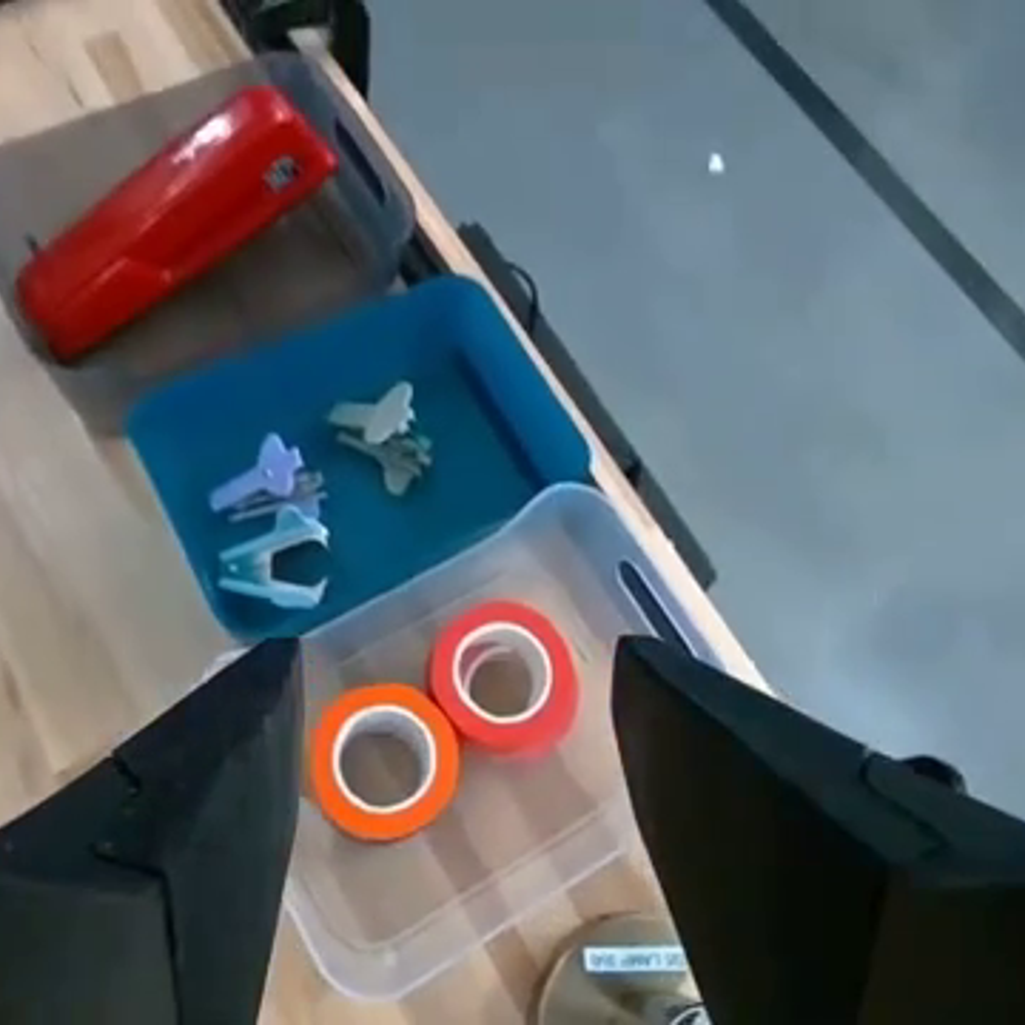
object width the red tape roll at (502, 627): 6cm
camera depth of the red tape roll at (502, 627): 40cm
